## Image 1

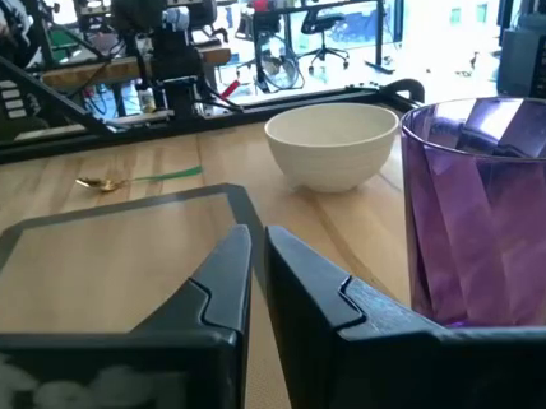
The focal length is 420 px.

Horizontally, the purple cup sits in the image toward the right.
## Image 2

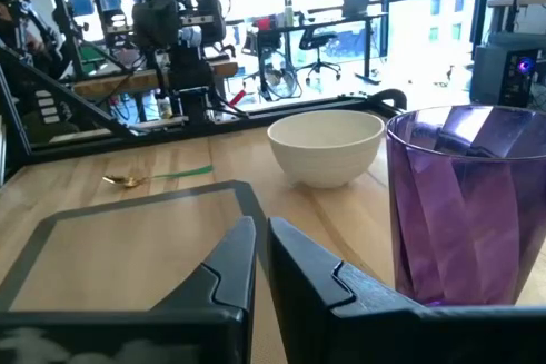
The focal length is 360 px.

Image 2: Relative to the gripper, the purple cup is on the right.
